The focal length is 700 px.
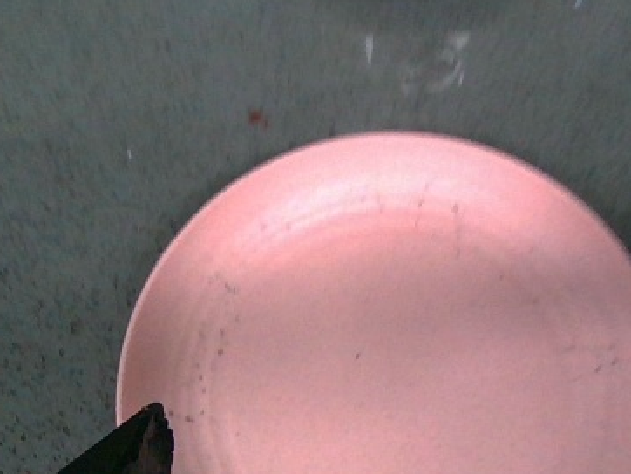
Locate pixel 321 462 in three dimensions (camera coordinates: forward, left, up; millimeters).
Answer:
(286, -3, -94)

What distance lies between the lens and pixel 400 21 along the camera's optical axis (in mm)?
394

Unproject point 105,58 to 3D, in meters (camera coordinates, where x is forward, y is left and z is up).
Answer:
(0.394, 0.111, 0.095)

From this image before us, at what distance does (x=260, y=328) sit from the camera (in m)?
0.315

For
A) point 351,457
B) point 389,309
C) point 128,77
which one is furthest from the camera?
point 128,77

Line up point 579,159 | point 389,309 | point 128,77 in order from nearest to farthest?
point 389,309, point 579,159, point 128,77

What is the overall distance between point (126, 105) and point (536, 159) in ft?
0.703

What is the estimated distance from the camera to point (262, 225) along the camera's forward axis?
326 mm

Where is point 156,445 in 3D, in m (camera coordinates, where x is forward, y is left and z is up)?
(0.097, 0.022, -0.029)

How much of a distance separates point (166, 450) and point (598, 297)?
24.7 cm

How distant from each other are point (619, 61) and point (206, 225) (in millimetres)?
241

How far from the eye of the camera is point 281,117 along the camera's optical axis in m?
0.371

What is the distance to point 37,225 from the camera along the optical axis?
35.0 centimetres

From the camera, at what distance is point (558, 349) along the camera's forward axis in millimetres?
298

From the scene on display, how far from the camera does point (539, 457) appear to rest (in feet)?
0.910

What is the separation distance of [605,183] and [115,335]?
0.815 ft

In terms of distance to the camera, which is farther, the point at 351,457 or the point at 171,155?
the point at 171,155

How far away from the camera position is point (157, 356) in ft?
0.969

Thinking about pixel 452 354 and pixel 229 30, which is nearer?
pixel 452 354

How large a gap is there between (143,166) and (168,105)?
3.8 centimetres

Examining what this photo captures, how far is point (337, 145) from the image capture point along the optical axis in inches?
12.73

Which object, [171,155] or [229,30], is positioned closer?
[171,155]

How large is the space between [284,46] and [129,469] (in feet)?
1.090
